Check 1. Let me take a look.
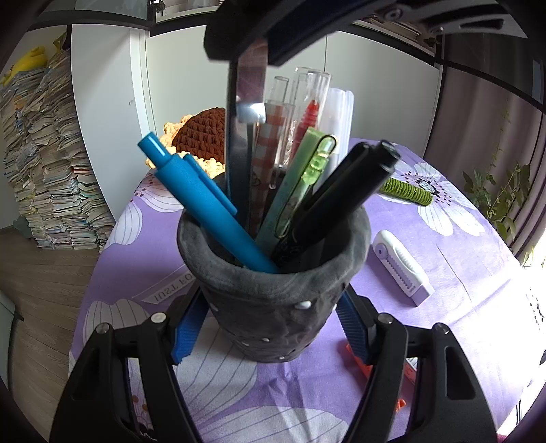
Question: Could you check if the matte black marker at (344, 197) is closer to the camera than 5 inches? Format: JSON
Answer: {"result": true}

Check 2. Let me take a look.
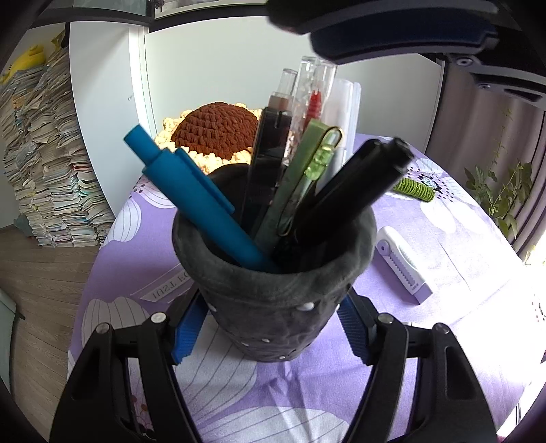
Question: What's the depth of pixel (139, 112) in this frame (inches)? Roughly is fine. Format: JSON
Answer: {"result_in": 17}

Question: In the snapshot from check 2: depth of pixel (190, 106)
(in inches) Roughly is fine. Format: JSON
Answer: {"result_in": 20}

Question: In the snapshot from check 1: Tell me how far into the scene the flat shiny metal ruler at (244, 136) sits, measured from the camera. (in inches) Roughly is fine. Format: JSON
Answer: {"result_in": 3}

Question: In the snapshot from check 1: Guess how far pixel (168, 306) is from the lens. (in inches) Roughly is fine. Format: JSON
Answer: {"result_in": 5}

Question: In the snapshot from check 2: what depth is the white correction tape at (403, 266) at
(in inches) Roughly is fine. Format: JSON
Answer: {"result_in": 6}

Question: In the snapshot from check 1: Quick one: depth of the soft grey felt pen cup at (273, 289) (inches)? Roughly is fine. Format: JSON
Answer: {"result_in": 2}

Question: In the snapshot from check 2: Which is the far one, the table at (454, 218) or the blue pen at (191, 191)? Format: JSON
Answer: {"result": "table"}

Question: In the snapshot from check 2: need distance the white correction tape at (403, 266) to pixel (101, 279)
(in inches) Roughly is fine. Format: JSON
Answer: {"result_in": 11}

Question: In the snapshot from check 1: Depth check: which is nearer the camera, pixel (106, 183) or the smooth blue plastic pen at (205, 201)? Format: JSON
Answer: {"result": "smooth blue plastic pen at (205, 201)"}

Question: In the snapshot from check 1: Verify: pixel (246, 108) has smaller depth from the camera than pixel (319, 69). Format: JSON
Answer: {"result": true}

